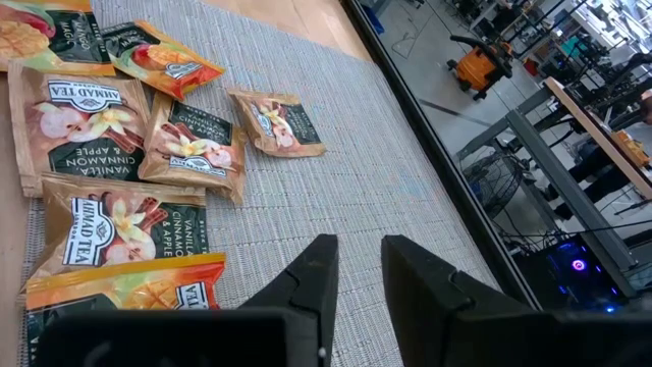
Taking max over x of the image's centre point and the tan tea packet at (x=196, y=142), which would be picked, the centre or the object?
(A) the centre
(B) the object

A

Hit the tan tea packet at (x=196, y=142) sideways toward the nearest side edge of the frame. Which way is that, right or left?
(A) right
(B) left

B

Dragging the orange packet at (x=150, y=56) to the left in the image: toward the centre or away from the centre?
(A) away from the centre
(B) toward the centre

A

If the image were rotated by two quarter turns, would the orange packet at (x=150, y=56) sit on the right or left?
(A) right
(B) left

A

